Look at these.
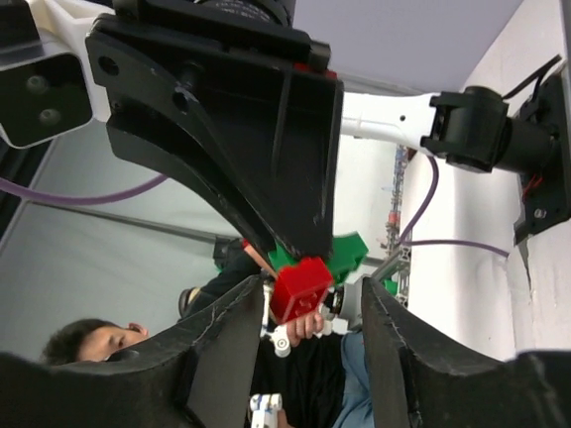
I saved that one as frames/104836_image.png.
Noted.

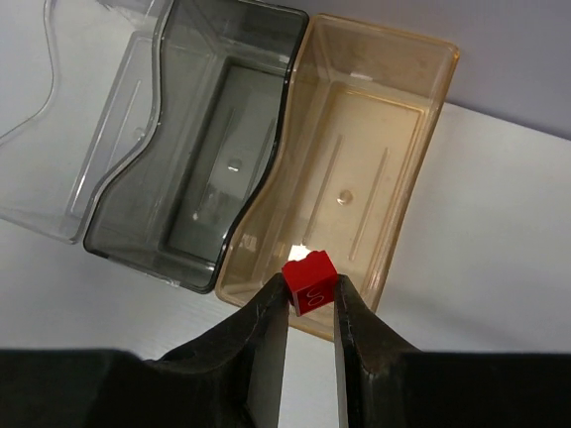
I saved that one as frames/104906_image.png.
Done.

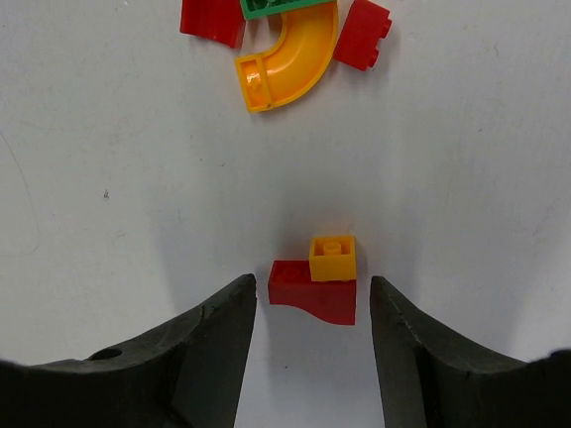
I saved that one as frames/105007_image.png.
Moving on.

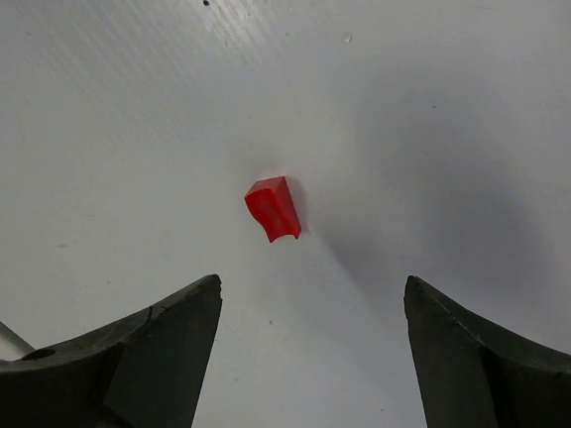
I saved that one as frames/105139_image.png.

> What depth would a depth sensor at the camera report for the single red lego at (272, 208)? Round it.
19 cm
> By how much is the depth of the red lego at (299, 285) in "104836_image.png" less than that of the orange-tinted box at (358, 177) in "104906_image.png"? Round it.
13 cm
